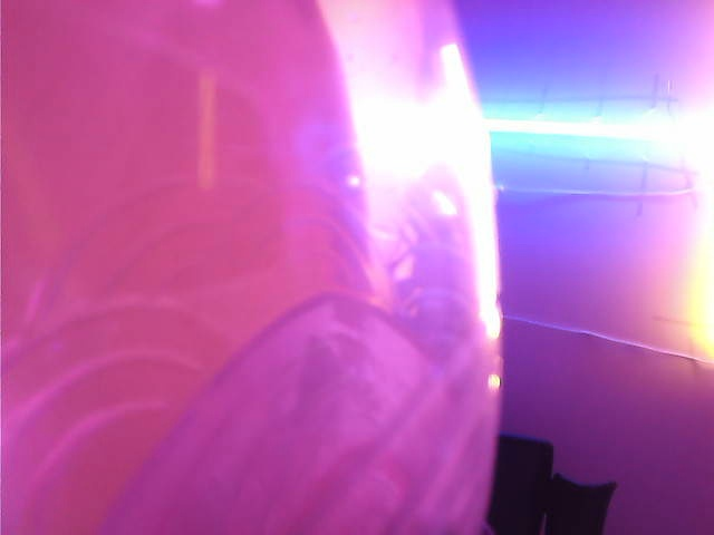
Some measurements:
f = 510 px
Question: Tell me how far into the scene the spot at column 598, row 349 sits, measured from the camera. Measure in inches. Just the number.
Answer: 63.3

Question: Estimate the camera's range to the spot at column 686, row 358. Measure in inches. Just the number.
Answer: 60.4

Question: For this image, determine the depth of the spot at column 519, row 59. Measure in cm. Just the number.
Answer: 162.3

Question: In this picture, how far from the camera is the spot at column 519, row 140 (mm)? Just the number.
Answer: 1645

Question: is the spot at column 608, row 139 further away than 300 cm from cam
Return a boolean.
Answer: false

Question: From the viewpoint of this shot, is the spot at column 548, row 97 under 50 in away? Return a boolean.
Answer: false

